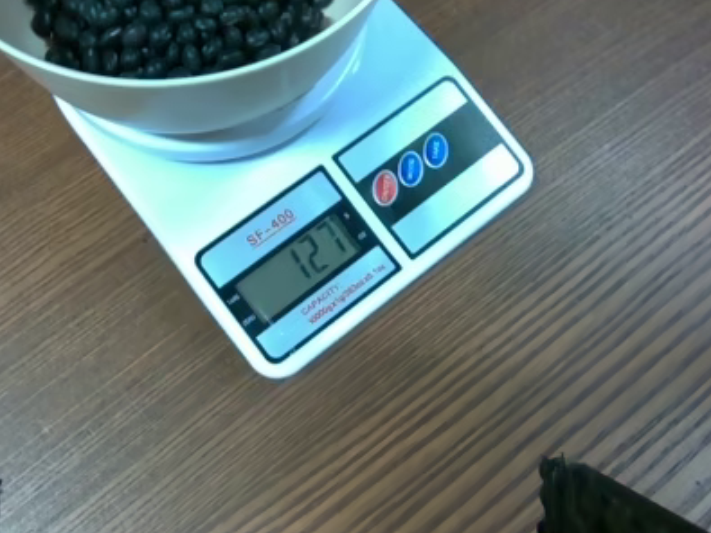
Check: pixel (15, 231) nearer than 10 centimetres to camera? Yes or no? No.
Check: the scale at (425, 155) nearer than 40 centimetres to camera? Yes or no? Yes.
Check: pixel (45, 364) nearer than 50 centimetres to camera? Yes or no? Yes.
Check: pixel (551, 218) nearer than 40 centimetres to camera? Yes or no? Yes.
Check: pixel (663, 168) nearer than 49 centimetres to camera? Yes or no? Yes.
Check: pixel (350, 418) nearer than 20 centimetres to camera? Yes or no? No.
